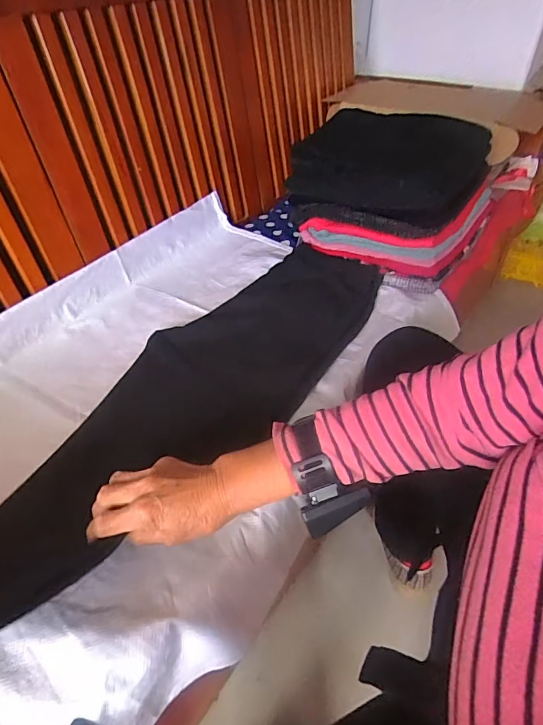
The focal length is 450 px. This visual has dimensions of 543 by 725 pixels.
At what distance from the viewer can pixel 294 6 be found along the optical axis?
0.959m

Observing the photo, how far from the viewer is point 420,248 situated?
2.422ft

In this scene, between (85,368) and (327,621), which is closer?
(85,368)

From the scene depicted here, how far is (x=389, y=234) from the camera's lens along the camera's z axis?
0.760m

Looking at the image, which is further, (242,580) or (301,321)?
(301,321)

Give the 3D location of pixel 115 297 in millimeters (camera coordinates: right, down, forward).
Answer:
(-280, -117, 802)

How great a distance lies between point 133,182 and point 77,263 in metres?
0.193

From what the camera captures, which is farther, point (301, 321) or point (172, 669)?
point (301, 321)

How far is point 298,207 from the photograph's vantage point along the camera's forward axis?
34.25 inches

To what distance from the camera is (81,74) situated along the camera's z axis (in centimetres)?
69.0

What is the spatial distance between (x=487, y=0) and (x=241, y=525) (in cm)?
147.0

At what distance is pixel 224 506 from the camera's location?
0.413 meters

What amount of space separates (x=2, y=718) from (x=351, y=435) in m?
0.366

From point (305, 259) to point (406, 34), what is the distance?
0.887 meters

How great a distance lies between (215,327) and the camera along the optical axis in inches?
27.66

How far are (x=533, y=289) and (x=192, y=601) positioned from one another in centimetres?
142.2

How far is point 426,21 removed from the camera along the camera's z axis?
121.4 cm

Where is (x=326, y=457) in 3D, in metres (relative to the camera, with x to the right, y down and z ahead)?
(0.049, 0.086, 0.403)

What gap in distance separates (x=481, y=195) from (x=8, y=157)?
0.806 m

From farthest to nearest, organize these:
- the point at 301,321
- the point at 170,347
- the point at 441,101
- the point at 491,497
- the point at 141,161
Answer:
1. the point at 441,101
2. the point at 141,161
3. the point at 301,321
4. the point at 170,347
5. the point at 491,497

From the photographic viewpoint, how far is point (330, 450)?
397mm

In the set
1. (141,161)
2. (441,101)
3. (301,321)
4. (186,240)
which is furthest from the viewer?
(441,101)

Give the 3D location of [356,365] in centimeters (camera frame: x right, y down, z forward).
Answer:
(12.1, 0.4, 63.8)
